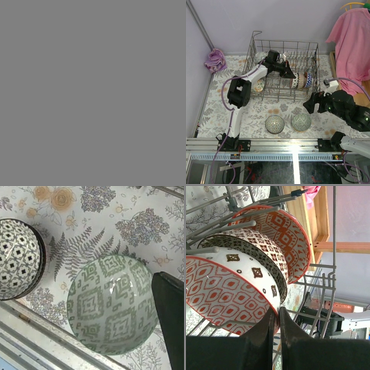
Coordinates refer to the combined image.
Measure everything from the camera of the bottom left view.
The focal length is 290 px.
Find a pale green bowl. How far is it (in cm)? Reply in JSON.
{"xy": [111, 303], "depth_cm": 38.6}
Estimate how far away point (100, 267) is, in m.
0.377
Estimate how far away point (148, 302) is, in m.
0.356
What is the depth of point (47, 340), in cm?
43.7
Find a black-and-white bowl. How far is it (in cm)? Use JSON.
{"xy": [7, 259], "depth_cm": 41.1}
